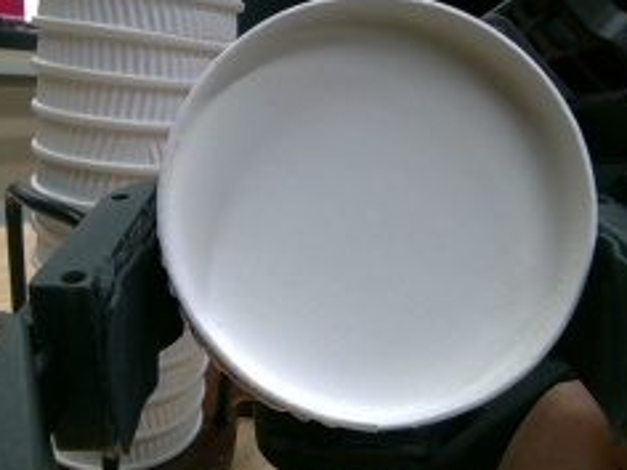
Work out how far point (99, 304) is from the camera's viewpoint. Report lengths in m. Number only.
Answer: 0.071
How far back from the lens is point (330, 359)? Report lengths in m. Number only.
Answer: 0.083
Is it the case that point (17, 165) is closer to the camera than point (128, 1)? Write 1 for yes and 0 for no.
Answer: 0
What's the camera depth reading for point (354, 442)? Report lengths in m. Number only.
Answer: 0.135
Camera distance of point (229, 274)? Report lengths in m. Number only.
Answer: 0.085
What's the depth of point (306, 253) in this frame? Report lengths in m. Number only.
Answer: 0.087
